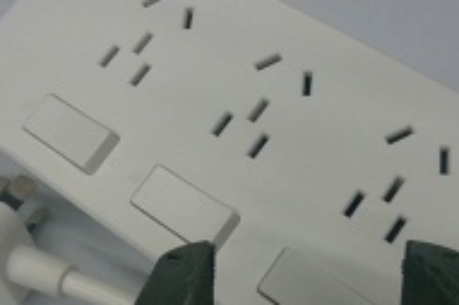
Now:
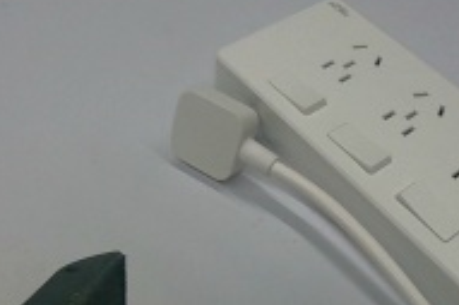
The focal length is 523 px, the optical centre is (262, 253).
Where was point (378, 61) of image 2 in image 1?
[188, 18]
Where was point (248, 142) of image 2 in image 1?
[15, 257]
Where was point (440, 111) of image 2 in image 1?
[306, 84]
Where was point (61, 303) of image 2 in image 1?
on the gripper
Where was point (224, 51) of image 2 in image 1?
out of view
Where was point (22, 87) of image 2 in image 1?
out of view
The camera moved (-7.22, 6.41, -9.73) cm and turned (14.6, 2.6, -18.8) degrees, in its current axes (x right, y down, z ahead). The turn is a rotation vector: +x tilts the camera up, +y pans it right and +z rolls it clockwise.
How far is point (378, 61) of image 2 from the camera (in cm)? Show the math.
In image 1: (188, 18)
Lens distortion: small
With the camera's turn undone = (188, 18) rotated by (-14.6, -2.6, 18.8) degrees = (224, 148)
Parallax in x = 224 - 378 = -154 px
Pixels from centre = 224 - 262 = -38 px
Depth = (focal length × move right - pixels from centre × move ahead) / parallax = (523 × (-7.22) - (-38) × (-9.73)) / (-154) = (-3776.06 - 369.74) / (-154) = -4145.8 / (-154) = 26.9 cm
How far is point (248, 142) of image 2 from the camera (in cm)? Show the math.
In image 1: (15, 257)
Lens distortion: small
With the camera's turn undone = (15, 257) rotated by (-14.6, -2.6, 18.8) degrees = (-28, 304)
Parallax in x = -28 - 248 = -276 px
Pixels from centre = -28 - 262 = -290 px
Depth = (focal length × move right - pixels from centre × move ahead) / parallax = (523 × (-7.22) - (-290) × (-9.73)) / (-276) = (-3776.06 - 2821.7) / (-276) = -6597.76 / (-276) = 23.9 cm
